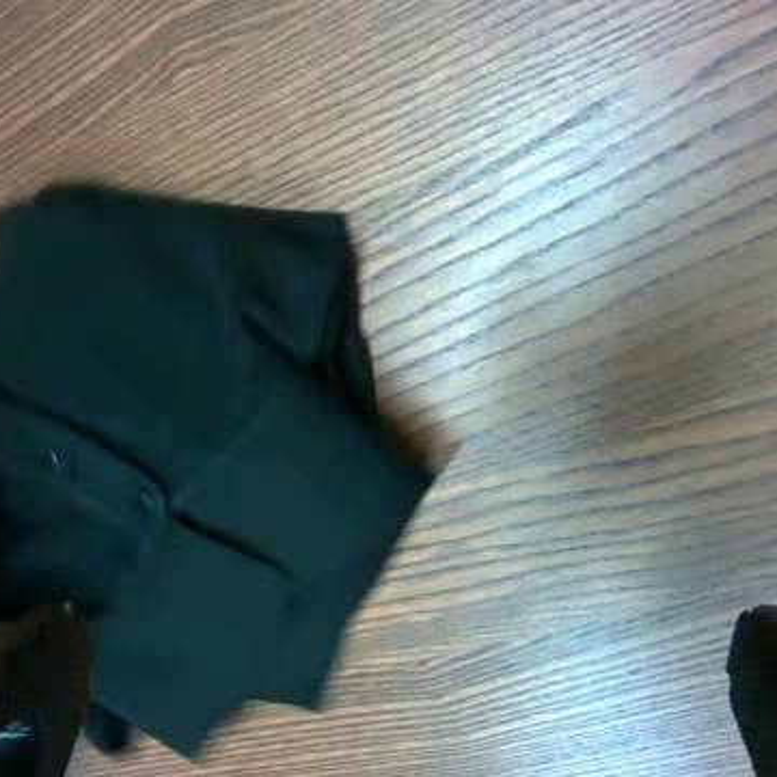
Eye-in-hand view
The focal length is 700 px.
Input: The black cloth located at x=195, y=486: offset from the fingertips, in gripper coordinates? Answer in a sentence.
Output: The gripper should go 0.091m to the left, 0.090m down and 0.178m forward.
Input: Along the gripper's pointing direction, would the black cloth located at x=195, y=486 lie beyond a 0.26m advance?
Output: no
